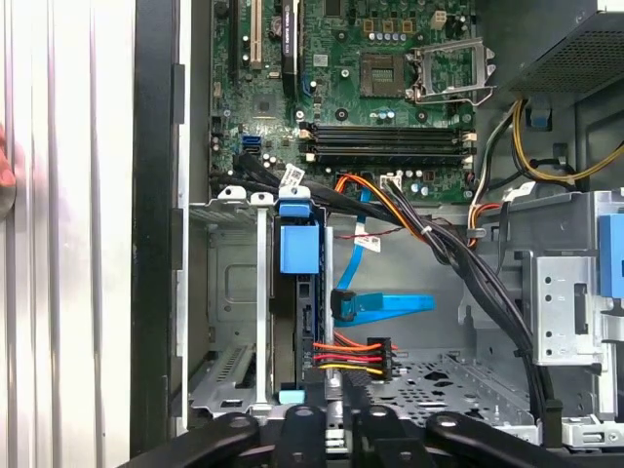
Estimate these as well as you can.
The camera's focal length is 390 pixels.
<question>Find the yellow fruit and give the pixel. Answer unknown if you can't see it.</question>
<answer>unknown</answer>
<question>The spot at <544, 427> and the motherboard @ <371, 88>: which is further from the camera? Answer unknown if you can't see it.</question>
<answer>the motherboard @ <371, 88></answer>
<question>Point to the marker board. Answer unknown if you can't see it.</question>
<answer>unknown</answer>
